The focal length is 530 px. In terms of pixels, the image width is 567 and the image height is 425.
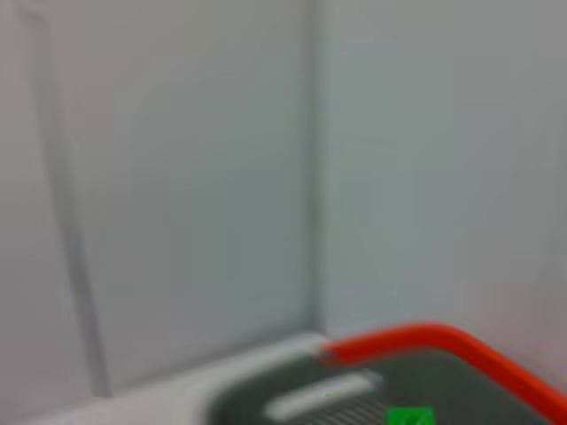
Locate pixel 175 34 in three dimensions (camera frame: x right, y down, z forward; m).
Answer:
(-0.126, -0.201, 0.601)

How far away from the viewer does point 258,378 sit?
0.475 m

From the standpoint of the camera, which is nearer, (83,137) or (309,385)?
(309,385)

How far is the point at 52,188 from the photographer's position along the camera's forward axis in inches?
24.36

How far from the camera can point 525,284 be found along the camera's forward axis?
49.8 centimetres

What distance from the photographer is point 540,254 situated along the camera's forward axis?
47.7cm

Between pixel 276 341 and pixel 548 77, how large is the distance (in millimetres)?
531

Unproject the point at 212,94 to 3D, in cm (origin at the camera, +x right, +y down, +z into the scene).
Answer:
(-9.1, -14.3, 63.7)

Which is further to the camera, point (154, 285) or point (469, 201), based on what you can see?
point (154, 285)

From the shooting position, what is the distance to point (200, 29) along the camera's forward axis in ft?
1.996

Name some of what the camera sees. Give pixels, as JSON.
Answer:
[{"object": "green block", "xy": [411, 416]}]

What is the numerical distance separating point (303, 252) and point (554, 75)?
418mm

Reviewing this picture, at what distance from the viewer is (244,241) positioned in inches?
28.76

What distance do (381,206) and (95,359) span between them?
42.3 centimetres

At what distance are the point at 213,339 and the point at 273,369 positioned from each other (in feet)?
0.978

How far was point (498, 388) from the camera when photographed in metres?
0.483

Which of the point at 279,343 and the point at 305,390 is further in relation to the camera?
the point at 279,343

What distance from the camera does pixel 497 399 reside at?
1.600 feet
